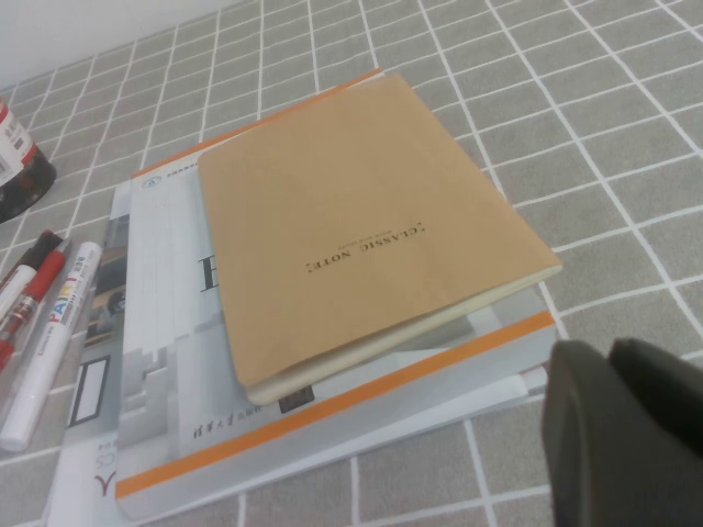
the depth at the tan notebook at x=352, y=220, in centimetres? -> About 34.3 cm
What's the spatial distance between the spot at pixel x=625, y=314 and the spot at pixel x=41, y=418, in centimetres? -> About 29.7 cm
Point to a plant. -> Plant not visible
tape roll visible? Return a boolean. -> False
